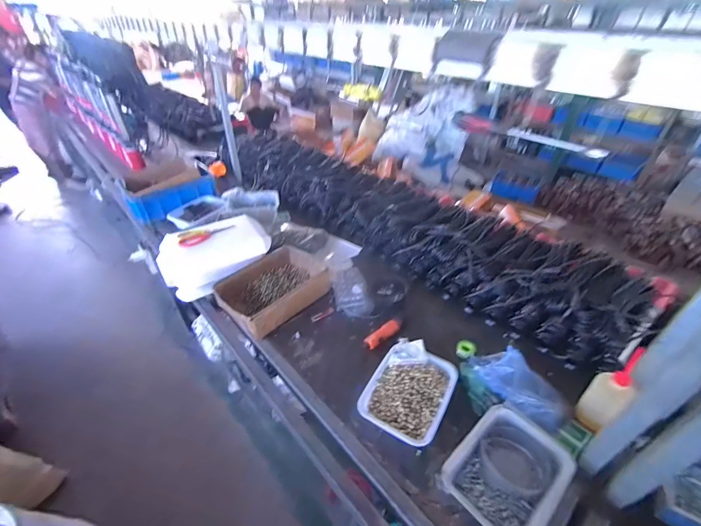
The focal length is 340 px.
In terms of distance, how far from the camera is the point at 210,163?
2194mm

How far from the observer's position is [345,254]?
56.21 inches

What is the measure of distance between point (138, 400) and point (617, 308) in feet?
7.77

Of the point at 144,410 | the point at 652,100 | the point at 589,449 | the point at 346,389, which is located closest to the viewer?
the point at 652,100

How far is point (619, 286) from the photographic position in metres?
1.06

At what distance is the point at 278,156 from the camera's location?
201.6 centimetres

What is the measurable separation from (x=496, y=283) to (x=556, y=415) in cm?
44.4

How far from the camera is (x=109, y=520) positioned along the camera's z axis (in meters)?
1.72

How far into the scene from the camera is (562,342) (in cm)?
97.6

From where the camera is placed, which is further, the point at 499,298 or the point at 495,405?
the point at 499,298

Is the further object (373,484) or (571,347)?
(571,347)

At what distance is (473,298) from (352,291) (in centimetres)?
41.3

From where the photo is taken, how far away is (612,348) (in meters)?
0.94

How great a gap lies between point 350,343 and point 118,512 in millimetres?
1699

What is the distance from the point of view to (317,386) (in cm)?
94.8

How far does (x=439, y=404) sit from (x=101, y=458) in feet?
6.67

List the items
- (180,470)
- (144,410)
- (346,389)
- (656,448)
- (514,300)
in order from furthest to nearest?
(144,410) > (180,470) > (514,300) > (346,389) > (656,448)

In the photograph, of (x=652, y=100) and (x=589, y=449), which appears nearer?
(x=652, y=100)

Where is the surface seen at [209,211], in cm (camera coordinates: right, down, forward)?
(-69.5, -25.3, 165.0)

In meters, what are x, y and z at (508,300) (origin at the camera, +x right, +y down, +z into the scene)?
(0.521, 0.122, 1.104)

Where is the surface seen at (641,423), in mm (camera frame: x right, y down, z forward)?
(521, 288, 601)

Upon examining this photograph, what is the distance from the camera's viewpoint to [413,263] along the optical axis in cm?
129.4

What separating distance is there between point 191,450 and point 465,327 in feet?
5.33
